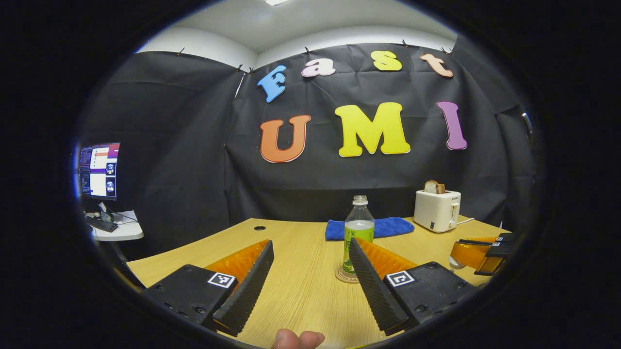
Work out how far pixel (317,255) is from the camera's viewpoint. 36.0 cm
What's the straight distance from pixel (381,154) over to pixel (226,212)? 87.9 cm
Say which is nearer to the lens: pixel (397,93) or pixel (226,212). pixel (397,93)
